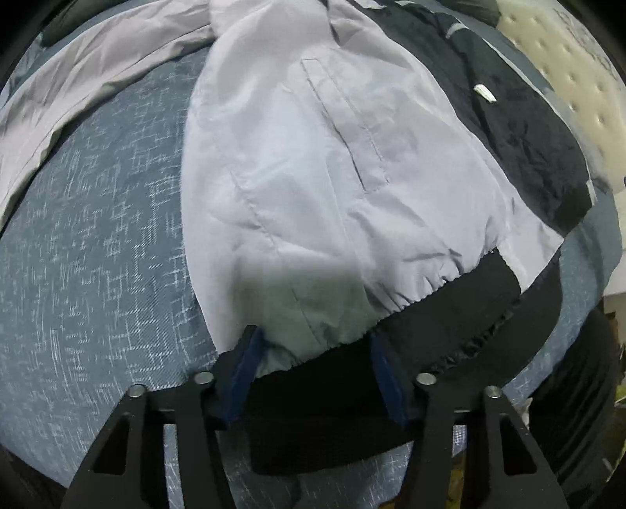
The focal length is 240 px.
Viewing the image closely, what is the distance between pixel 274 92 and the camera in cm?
13.4

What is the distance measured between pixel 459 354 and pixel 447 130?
0.543 ft

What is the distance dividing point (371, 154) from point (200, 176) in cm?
10.3

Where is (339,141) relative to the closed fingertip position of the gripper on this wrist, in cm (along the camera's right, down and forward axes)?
(1.6, -11.0, 0.1)

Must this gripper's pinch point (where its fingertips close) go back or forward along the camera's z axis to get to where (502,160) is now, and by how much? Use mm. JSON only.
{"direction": "forward", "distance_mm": 38}

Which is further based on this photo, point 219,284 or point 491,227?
point 491,227

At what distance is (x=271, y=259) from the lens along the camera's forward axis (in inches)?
4.88

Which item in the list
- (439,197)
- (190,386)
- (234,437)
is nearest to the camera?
(190,386)

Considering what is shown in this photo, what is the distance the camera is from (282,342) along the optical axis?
119 millimetres

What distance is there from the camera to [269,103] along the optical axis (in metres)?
0.132

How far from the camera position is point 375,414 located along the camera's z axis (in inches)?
4.49

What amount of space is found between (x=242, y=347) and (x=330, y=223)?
0.075 meters

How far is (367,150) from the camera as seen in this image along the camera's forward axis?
133mm

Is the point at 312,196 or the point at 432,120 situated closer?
the point at 312,196

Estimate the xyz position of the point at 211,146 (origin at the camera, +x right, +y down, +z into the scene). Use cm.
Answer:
(-6.3, -7.3, 12.5)

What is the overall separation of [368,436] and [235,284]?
11.5 cm

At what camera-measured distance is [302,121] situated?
0.430 ft

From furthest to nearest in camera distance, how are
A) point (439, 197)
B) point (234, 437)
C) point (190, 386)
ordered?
point (439, 197) > point (234, 437) > point (190, 386)

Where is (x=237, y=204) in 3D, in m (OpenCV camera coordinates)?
(-0.041, -0.033, 0.122)

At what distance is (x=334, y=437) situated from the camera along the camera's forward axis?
11.1 centimetres

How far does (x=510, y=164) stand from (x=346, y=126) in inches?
7.31

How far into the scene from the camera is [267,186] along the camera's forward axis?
4.86 inches

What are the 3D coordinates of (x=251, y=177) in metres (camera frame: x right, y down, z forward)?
(-0.035, -0.049, 0.124)

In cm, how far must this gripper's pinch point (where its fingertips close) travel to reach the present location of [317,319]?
1.2

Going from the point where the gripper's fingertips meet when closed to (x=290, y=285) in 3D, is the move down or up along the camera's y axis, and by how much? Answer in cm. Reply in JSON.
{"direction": "up", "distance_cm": 2.5}

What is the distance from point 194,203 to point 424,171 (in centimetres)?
14.3
